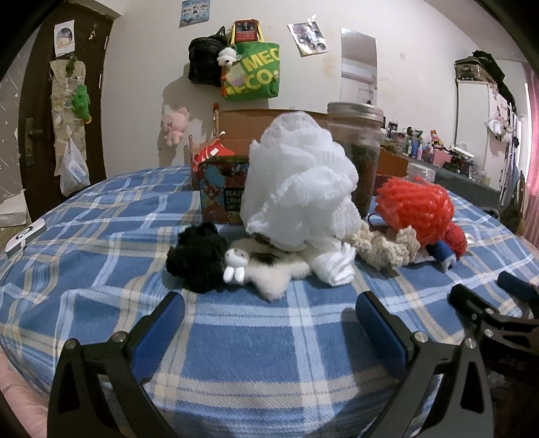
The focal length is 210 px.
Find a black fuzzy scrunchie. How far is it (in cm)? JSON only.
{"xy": [197, 257], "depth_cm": 11.0}
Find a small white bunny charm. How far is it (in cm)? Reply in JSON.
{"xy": [235, 266], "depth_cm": 12.2}
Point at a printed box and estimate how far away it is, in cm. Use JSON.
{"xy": [223, 192], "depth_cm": 17.5}
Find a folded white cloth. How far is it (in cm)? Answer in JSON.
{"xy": [335, 269], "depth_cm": 12.5}
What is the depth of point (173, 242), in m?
0.16
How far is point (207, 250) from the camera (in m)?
0.11
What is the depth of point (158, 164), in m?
1.24
